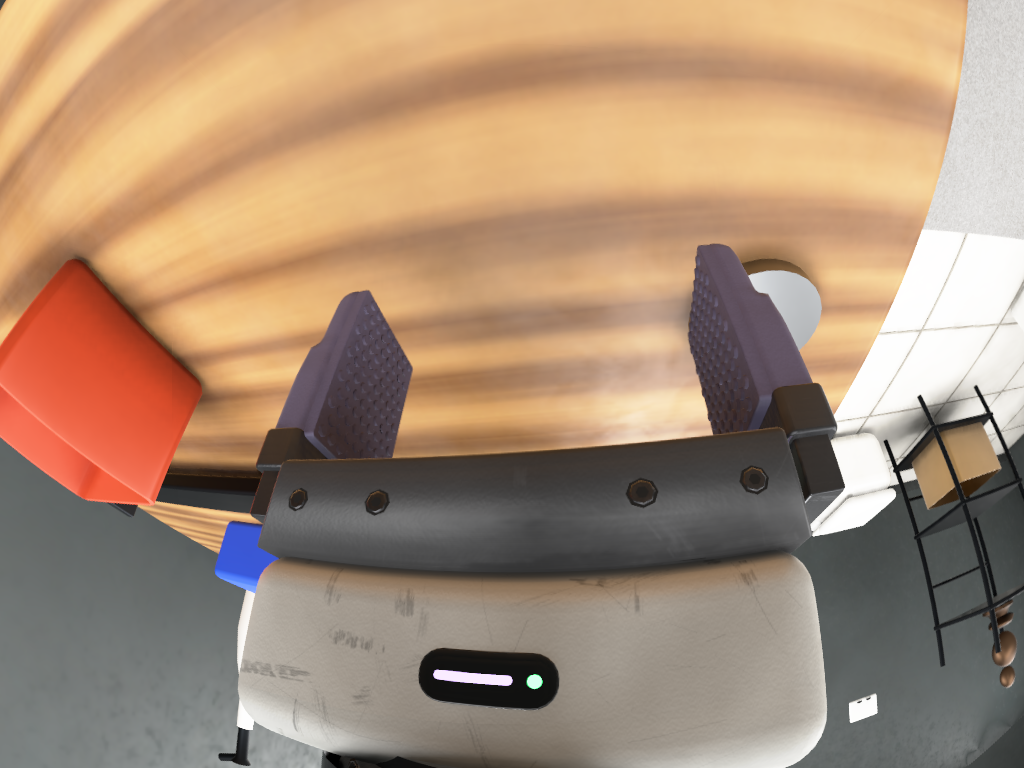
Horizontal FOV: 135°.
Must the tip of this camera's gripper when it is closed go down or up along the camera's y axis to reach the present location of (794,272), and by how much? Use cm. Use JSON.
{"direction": "up", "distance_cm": 2.3}

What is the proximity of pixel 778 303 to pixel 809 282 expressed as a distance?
0.66 inches

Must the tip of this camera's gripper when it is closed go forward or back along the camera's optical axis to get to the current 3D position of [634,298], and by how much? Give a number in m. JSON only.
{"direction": "forward", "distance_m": 0.044}

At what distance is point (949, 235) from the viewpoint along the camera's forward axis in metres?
0.834

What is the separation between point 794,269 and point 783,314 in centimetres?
2.3

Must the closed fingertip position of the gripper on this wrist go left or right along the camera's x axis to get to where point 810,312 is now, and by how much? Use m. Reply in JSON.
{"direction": "right", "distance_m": 0.125}

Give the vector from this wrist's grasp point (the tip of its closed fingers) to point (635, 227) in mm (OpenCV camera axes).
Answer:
(38, -35, 17)

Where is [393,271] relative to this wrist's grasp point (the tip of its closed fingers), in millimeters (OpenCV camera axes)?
(-55, -24, 39)

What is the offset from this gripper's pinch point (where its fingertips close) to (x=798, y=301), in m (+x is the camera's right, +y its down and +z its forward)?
(0.115, -0.013, 0.025)

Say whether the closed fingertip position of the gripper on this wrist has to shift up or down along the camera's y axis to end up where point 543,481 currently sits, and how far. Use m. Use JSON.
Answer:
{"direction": "down", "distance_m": 0.037}

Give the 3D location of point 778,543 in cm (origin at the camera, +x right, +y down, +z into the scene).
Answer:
(3.8, 2.3, 5.1)

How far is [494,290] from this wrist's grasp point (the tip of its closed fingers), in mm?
50

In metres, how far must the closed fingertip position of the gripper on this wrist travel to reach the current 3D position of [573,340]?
0.068

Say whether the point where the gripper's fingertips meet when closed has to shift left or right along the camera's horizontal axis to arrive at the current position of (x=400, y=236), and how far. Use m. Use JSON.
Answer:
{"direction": "left", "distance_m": 0.050}

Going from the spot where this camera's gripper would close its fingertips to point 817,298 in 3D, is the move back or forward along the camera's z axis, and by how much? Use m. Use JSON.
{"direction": "forward", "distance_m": 0.023}

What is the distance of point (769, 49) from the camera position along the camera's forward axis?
87mm

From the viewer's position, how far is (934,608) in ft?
3.827

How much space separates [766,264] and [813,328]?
0.047 metres

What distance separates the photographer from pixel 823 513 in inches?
69.64

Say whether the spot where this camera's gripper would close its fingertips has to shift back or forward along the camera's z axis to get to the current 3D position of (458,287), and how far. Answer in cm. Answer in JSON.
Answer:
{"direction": "forward", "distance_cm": 4.4}
